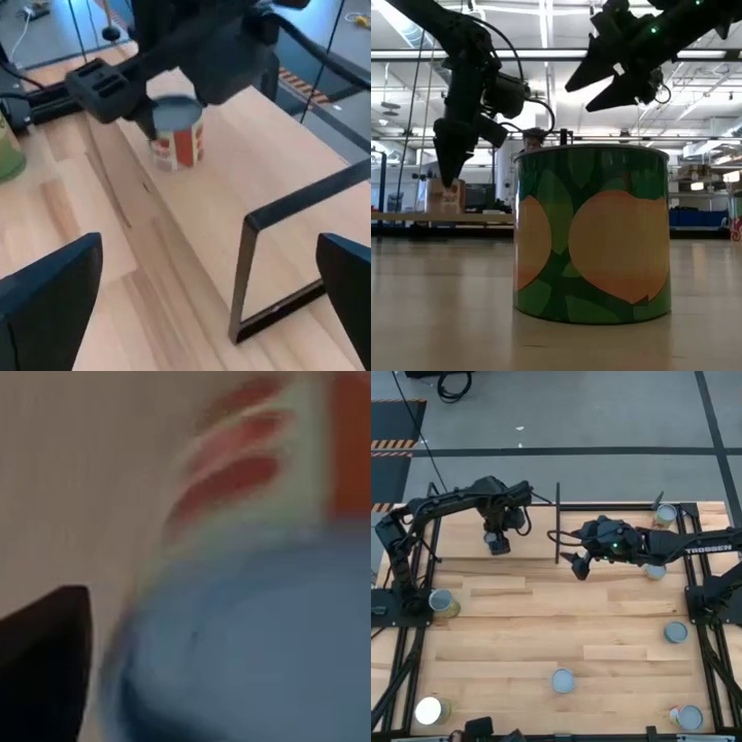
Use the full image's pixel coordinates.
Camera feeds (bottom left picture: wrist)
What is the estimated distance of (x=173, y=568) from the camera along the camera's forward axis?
0.100m

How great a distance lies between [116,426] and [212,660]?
0.063m

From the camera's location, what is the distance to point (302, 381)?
137mm

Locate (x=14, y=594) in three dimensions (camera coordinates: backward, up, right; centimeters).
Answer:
(-17.6, -0.9, -3.9)

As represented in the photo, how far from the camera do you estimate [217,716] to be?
4.39 inches

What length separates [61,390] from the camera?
0.484 ft

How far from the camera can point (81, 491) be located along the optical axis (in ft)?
0.521

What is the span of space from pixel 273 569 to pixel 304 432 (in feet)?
0.106

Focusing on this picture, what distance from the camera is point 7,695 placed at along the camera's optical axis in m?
0.079

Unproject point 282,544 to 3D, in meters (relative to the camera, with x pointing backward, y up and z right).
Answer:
(-0.092, 0.001, 0.012)

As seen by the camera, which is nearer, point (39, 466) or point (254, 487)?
point (254, 487)

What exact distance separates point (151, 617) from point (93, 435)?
0.062m

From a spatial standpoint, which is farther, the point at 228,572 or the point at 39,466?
the point at 39,466

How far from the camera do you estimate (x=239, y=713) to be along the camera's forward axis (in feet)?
0.364

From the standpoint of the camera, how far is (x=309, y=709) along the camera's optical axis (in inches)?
4.27

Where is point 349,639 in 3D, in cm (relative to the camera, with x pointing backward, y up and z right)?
(-10.1, -1.2, 2.3)

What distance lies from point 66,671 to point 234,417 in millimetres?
64

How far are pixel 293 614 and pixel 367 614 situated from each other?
10 mm

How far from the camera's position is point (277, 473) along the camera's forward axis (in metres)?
0.106
